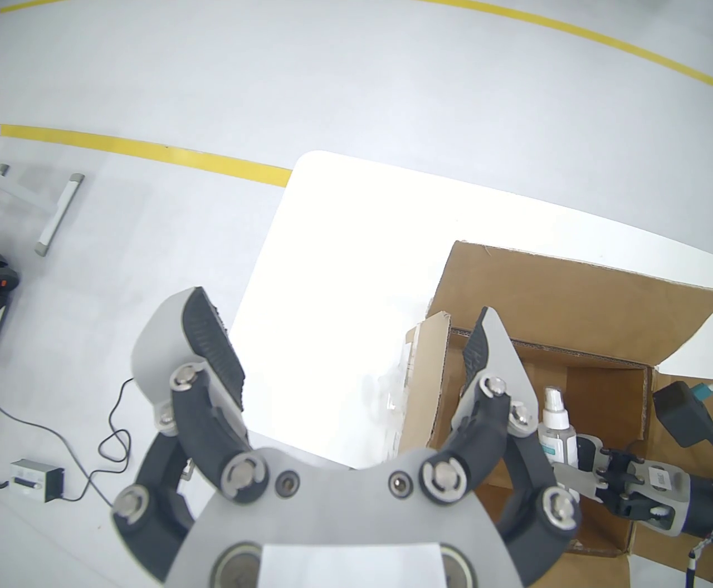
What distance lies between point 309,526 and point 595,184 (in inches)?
68.77

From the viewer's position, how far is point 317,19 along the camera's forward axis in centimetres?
152.7

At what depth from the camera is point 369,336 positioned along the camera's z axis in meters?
0.501

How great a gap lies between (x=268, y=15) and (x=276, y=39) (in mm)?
252

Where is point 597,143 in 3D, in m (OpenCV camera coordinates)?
(1.259, -0.776, 1.230)

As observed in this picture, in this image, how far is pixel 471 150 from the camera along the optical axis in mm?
1264

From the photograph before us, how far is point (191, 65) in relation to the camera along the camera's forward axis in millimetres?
1503

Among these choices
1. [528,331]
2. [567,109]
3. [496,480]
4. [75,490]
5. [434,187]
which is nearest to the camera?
[528,331]

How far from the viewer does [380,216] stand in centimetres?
55.3

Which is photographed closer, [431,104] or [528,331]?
[528,331]

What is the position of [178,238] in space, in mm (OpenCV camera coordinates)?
(-821, -291, 1270)

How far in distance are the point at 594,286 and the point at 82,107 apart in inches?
100.34

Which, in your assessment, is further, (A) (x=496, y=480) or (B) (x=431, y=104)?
(B) (x=431, y=104)

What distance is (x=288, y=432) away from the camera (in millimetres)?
475

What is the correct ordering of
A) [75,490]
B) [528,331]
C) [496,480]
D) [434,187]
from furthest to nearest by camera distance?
[75,490] > [434,187] > [496,480] > [528,331]

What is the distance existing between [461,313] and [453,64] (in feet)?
5.687

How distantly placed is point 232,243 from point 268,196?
291mm

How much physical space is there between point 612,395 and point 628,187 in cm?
143.6

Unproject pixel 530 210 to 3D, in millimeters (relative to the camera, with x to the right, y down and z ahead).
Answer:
(378, -180, 535)

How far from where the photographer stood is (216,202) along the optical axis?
1301mm

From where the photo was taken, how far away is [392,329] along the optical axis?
0.502m

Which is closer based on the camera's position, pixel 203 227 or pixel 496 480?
pixel 496 480

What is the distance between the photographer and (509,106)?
1305 mm
